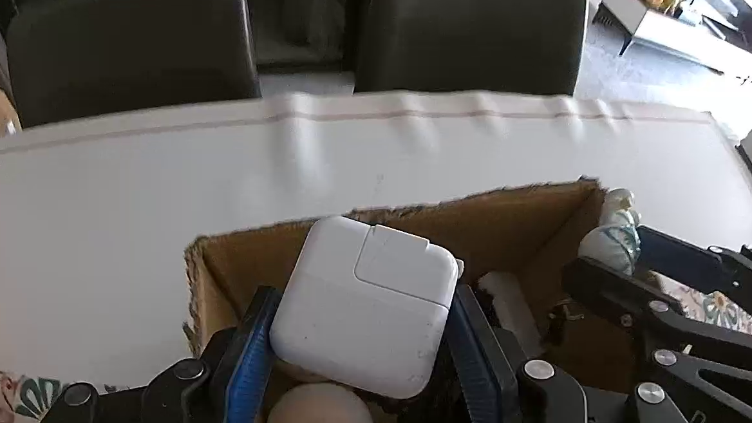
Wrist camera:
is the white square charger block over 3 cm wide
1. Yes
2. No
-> 1. Yes
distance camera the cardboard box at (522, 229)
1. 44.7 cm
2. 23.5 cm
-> 2. 23.5 cm
